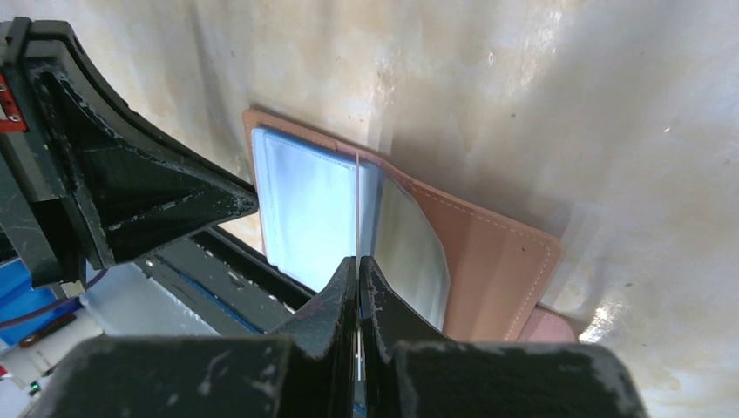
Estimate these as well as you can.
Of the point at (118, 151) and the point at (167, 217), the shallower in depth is the point at (118, 151).
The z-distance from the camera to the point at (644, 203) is 11.3 centimeters.
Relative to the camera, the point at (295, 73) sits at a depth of 16.7 centimeters.
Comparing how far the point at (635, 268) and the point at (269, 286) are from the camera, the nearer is the point at (635, 268).
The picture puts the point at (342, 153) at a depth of 17.2 centimeters.
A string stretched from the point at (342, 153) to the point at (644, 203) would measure 11.5 centimeters.
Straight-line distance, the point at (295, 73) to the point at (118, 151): 8.4 centimeters.
